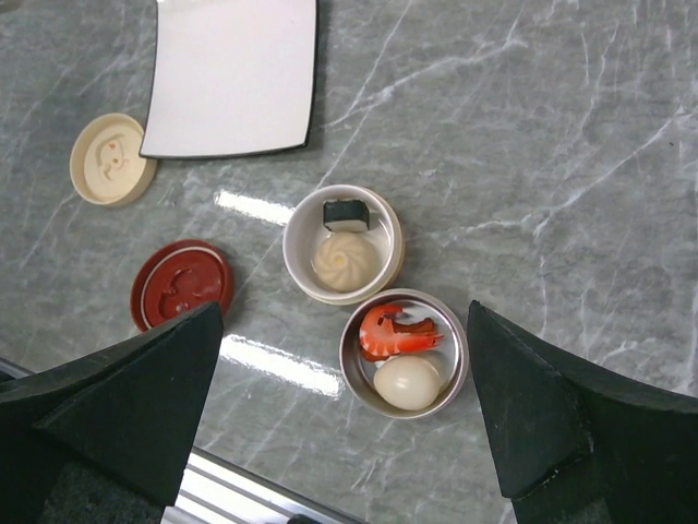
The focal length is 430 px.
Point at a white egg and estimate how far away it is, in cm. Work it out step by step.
Location: (408, 382)
Endpoints: (387, 361), (430, 404)
Apparent span = √((430 - 387)² + (404 - 361)²) = 61 px
Actual span ≈ 5.3 cm
Distance from the camera = focal length · actual span / apparent span = 430 · 5.3 / 61 = 37.4 cm
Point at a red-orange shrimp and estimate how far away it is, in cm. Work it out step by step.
Location: (384, 337)
Endpoints: (360, 338), (431, 320)
Apparent span = √((431 - 360)² + (338 - 320)²) = 73 px
Actual span ≈ 6.9 cm
Distance from the camera = focal length · actual span / apparent span = 430 · 6.9 / 73 = 40.6 cm
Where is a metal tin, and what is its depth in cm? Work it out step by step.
Location: (449, 359)
Endpoints: (350, 317), (459, 390)
Apparent span = √((459 - 350)² + (390 - 317)²) = 131 px
Actual span ≈ 11.5 cm
Distance from the camera = focal length · actual span / apparent span = 430 · 11.5 / 131 = 37.7 cm
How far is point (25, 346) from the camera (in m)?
0.550
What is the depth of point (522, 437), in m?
0.098
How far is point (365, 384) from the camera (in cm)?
41.6
